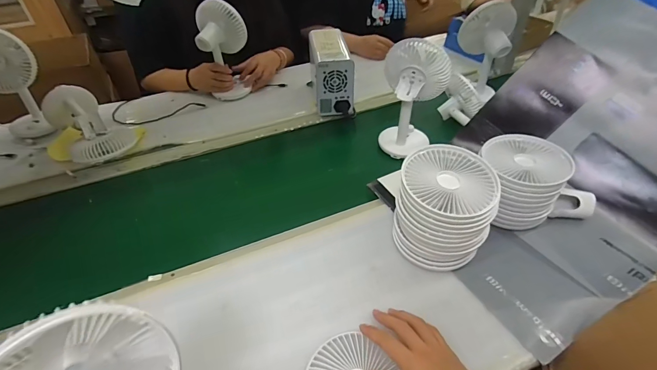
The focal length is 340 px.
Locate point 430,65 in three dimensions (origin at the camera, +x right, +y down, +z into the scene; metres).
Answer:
(0.194, -0.227, 0.658)

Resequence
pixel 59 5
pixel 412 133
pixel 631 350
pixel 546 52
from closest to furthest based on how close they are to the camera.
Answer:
1. pixel 631 350
2. pixel 546 52
3. pixel 412 133
4. pixel 59 5

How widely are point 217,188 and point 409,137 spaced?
0.482m

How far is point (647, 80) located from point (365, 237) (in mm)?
567

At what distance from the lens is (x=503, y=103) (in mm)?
678

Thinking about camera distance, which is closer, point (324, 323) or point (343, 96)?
point (324, 323)

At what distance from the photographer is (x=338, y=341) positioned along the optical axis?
0.444m

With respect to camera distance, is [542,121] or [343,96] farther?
[343,96]

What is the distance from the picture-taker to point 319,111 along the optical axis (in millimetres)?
867

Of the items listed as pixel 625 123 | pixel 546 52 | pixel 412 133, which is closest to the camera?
pixel 625 123

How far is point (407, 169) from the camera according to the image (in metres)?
0.497

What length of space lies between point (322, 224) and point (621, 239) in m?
0.491

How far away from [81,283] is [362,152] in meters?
0.679

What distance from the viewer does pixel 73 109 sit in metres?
0.806

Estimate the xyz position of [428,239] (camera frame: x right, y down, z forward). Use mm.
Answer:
(140, 76, 479)

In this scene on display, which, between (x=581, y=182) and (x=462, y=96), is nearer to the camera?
(x=581, y=182)

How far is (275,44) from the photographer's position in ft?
3.782

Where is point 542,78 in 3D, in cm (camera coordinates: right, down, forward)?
(40.9, -20.4, 65.8)

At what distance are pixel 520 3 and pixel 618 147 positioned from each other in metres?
0.572

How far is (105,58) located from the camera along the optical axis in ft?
5.842

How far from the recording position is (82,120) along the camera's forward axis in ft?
2.430

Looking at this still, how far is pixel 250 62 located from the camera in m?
0.986

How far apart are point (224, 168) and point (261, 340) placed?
0.511 metres
